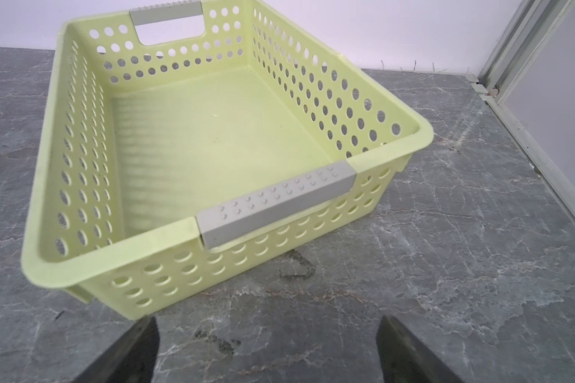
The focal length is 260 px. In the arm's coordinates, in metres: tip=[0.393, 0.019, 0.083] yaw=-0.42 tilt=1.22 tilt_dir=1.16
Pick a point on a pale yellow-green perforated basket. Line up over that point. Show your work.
Pale yellow-green perforated basket: pixel (172, 133)
Where the gripper would land: (267, 371)
Gap right in the image ≈ -0.099 m
Gap up in the image ≈ 0.197 m
Image right, in the arm's axes = (cos(yaw), sin(yaw)) = (cos(-0.42), sin(-0.42)) = (0.913, -0.408)
Image up, in the arm's axes = (-sin(yaw), cos(yaw)) = (0.408, 0.913)
Move = gap right * image right + gap up * image up = -0.099 * (0.913, -0.408) + 0.197 * (0.408, 0.913) = (-0.010, 0.220) m
New position = tip + move = (0.393, 0.019) + (-0.010, 0.220) = (0.383, 0.239) m
Length of the move = sqrt((-0.010)^2 + 0.220^2) = 0.220 m
Lined up to begin with (within 0.02 m)? 0.220 >= 0.02, so no
